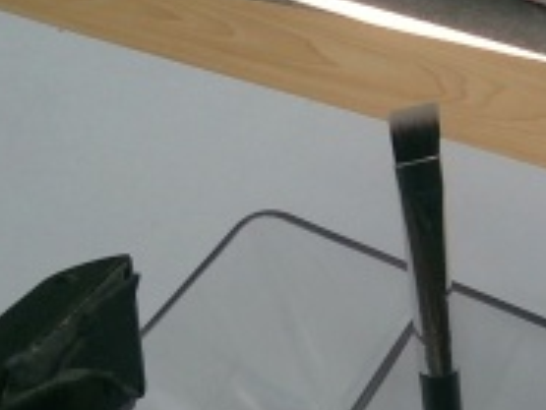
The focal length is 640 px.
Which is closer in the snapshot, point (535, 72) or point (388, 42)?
point (535, 72)

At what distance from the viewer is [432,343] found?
0.370 ft

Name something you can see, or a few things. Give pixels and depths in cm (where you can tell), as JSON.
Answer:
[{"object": "dark brush", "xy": [432, 349], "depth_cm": 11.3}, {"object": "clear plastic box", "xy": [317, 393]}]

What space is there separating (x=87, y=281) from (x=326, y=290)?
3.90 inches

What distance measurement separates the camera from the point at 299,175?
0.30 m

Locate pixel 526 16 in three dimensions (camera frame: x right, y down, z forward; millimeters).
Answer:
(580, -432, 1442)

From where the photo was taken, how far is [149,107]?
361 millimetres

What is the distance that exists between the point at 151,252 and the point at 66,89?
0.496 feet

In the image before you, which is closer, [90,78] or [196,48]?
[90,78]

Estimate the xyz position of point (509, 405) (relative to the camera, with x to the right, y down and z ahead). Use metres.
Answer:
(0.069, 0.059, 0.178)

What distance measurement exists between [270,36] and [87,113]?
12.8 centimetres

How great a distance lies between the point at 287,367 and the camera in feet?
0.64

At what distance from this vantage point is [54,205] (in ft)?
1.06

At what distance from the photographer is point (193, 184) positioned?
31.0 cm

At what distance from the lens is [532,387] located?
0.18 m

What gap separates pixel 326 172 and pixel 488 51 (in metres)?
0.14

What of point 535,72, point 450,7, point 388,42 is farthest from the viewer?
point 450,7

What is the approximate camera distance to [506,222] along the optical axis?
25.0 cm
